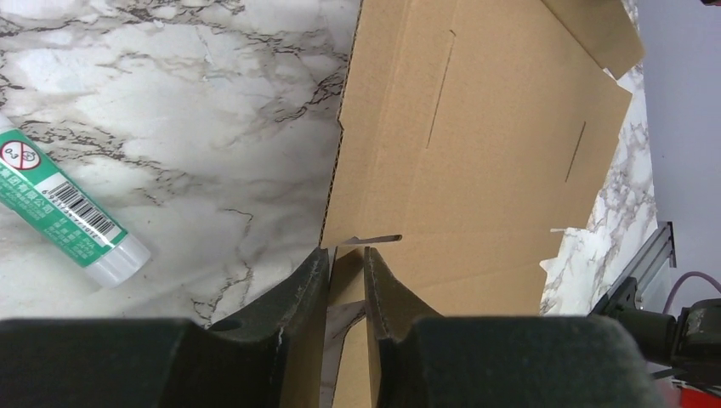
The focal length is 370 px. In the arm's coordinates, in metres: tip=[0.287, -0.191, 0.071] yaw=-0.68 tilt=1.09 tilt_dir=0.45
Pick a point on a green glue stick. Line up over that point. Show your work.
Green glue stick: at (41, 195)
Spot straight below the gripper: (343, 254)
Error right in the image: about -0.096 m
Error up in the image: about 0.022 m
Image right, in the arm's axes = (cos(yaw), sin(yaw)) = (cos(-0.68), sin(-0.68)) = (0.778, -0.629)
Image up, in the arm's axes = (-sin(yaw), cos(yaw)) = (0.629, 0.778)
Move = error right * image right + error up * image up = -0.096 * (0.778, -0.629) + 0.022 * (0.629, 0.778) = (-0.061, 0.077) m
Target = tip + move = (0.287, -0.191) + (-0.061, 0.077) = (0.226, -0.114) m
Distance to move = sqrt((-0.061)^2 + 0.077^2) = 0.098 m
Lined up before the move (within 0.02 m)? 0.098 >= 0.02, so no
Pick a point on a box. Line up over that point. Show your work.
Box: at (484, 108)
Spot straight below the gripper: (343, 254)
Error right in the image: about 0.085 m
Error up in the image: about 0.076 m
Image right, in the arm's axes = (cos(yaw), sin(yaw)) = (cos(-0.68), sin(-0.68)) = (0.778, -0.629)
Image up, in the arm's axes = (-sin(yaw), cos(yaw)) = (0.629, 0.778)
Move = error right * image right + error up * image up = 0.085 * (0.778, -0.629) + 0.076 * (0.629, 0.778) = (0.114, 0.006) m
Target = tip + move = (0.287, -0.191) + (0.114, 0.006) = (0.401, -0.185) m
Distance to move = sqrt(0.114^2 + 0.006^2) = 0.114 m
Lined up before the move (within 0.02 m)? 0.114 >= 0.02, so no
